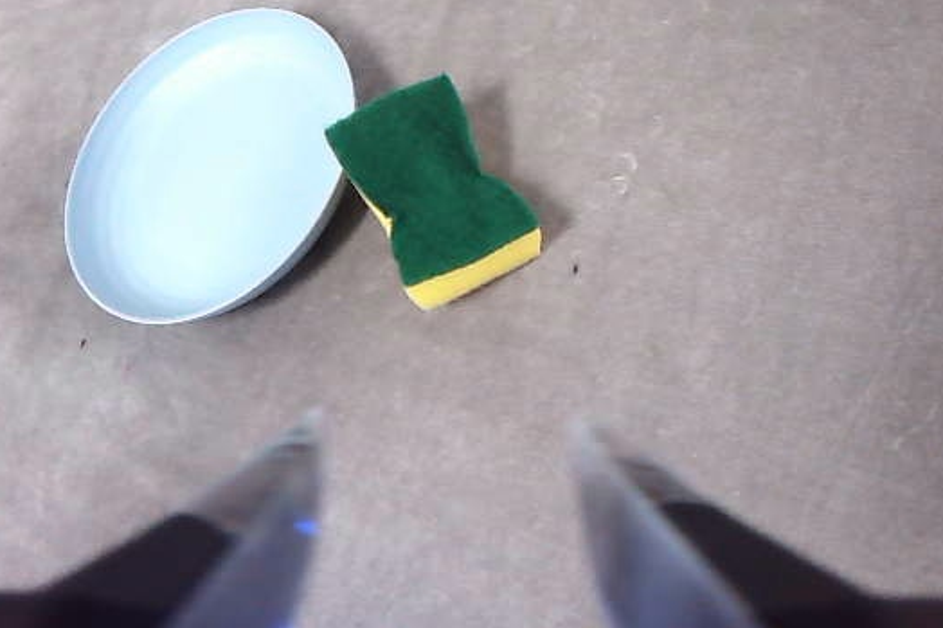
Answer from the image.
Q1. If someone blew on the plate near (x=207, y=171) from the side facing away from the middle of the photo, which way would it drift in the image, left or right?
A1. Right.

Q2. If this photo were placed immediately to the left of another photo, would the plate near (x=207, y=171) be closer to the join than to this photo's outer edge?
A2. No.

